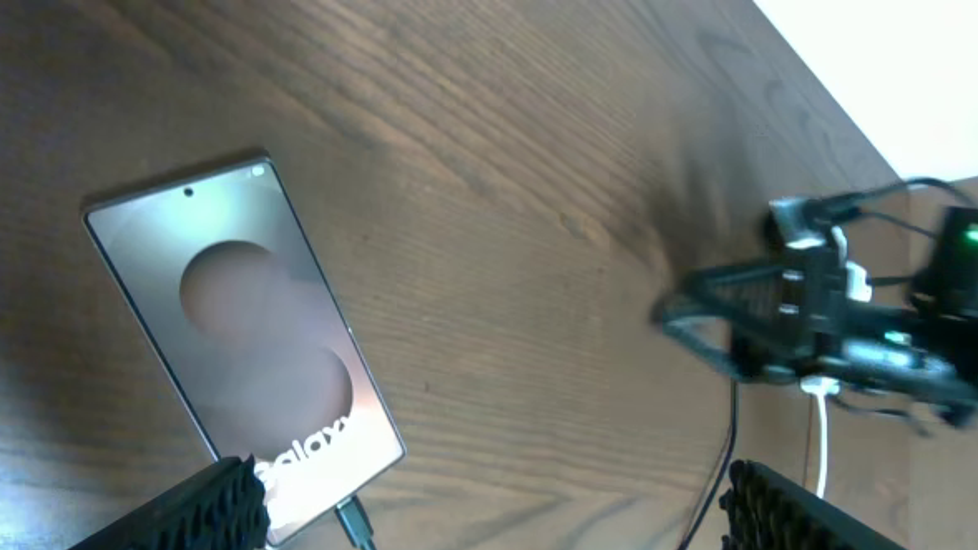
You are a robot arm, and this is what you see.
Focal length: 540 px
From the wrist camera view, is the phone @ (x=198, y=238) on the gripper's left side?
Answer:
Yep
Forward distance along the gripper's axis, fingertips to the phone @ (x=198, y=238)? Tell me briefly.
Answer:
Still 14.2 cm.
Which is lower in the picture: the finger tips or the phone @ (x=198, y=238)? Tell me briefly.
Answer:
In the picture, the finger tips appear lower than the phone @ (x=198, y=238).
